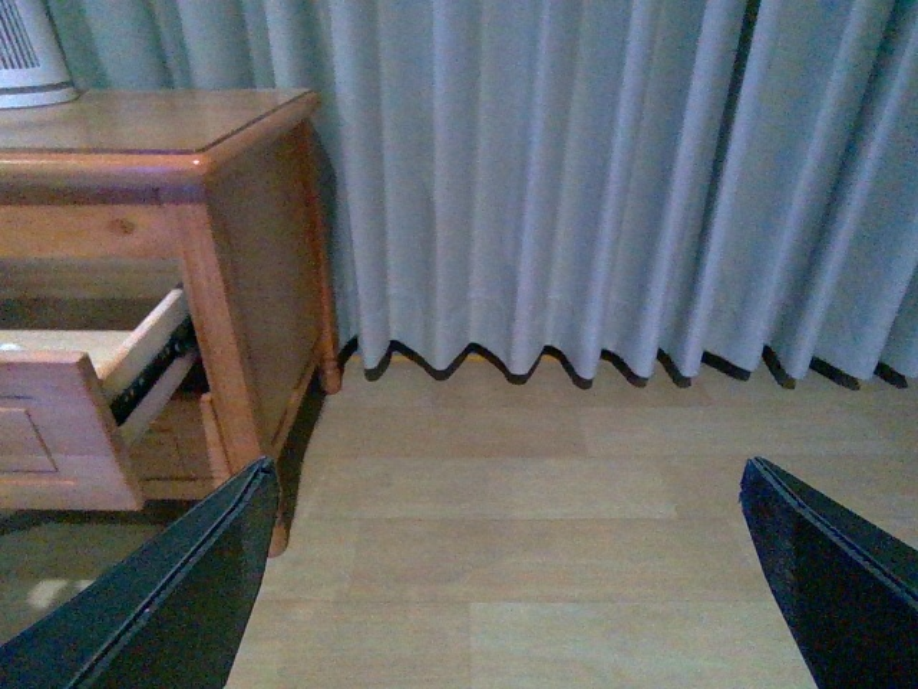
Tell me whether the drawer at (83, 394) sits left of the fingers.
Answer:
Yes.
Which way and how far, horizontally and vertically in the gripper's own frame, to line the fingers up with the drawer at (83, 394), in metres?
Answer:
0.271 left, 0.154 down
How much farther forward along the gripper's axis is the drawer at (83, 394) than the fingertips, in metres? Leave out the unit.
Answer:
0.251
